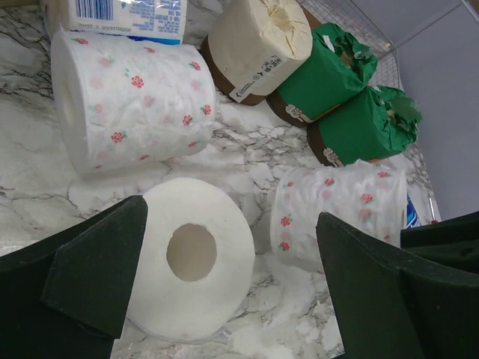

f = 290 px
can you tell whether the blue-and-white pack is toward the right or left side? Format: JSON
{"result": "left"}
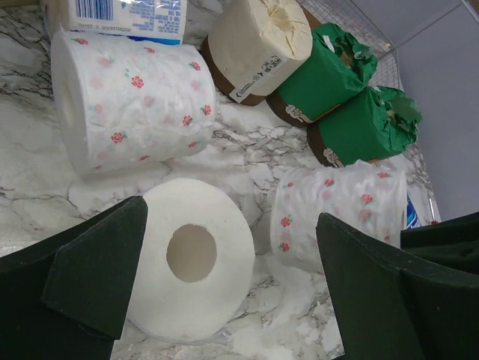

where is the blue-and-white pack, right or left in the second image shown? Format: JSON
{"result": "left"}
